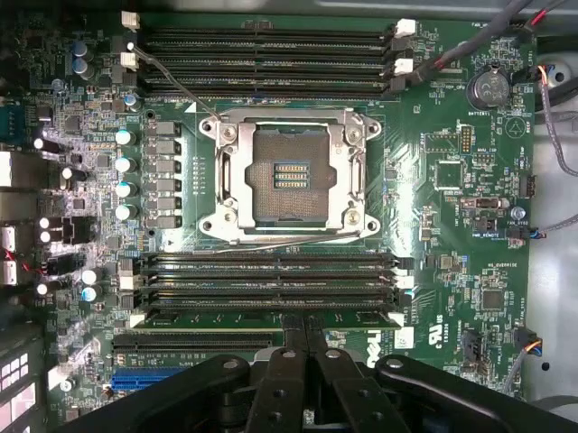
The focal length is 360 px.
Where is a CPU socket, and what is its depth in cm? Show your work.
Position in the image: (290, 166)
Edges: (216, 175), (365, 177)
Size in the image = √((365 − 216)² + (177 − 175)²) = 149 px
Physical size ≈ 8.4 cm
Depth = focal length × physical size ÷ size in the image = 360 × 8.4 ÷ 149 = 20.3 cm
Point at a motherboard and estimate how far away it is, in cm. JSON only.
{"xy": [346, 196], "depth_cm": 20.1}
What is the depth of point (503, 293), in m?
0.211
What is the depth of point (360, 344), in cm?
21.1
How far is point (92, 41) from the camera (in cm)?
19.7
